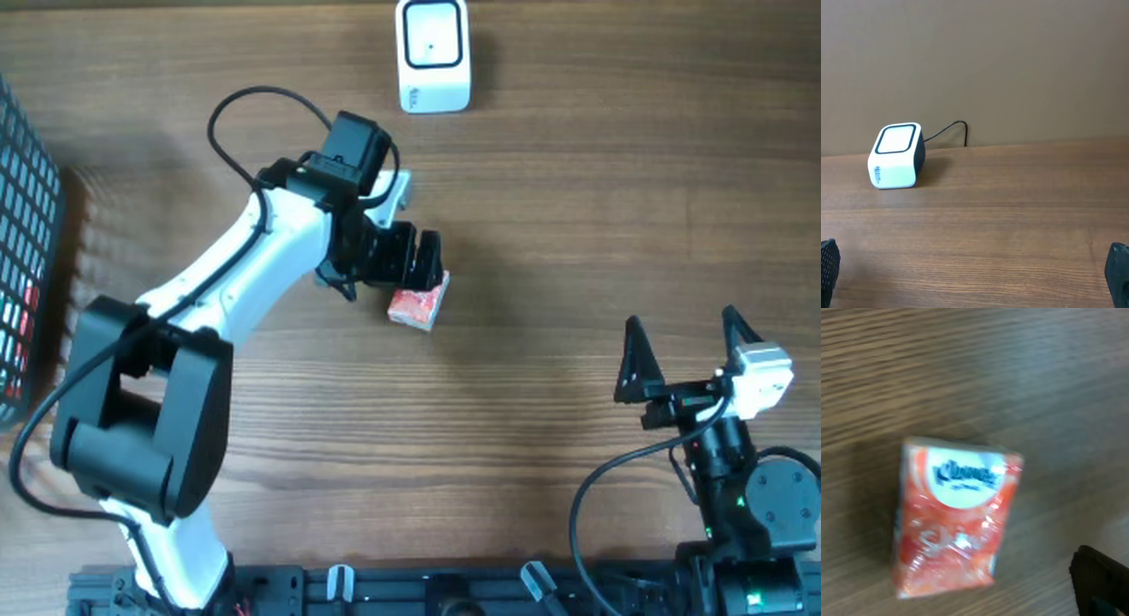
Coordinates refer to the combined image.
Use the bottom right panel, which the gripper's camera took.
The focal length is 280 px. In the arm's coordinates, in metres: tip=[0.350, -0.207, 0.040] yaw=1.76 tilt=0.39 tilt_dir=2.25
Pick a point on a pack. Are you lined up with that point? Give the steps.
Pack: pixel (955, 516)
Where the gripper would land: (913, 524)
Gap right in the picture: about 0.018 m
Gap up in the picture: about 0.003 m
Picture right, in the arm's axes = (cos(yaw), sin(yaw)) = (cos(1.76), sin(1.76)) = (-0.188, 0.982)
Picture up, in the arm's axes = (-sin(yaw), cos(yaw)) = (-0.982, -0.188)
Move = gap right * picture right + gap up * picture up = 0.018 * (-0.188, 0.982) + 0.003 * (-0.982, -0.188) = (-0.006, 0.017) m
New position = tip + move = (0.350, -0.207) + (-0.006, 0.017) = (0.344, -0.190) m
Length of the move = sqrt((-0.006)^2 + 0.017^2) = 0.018 m
Lined up (within 0.02 m)? 0.018 < 0.02, so yes
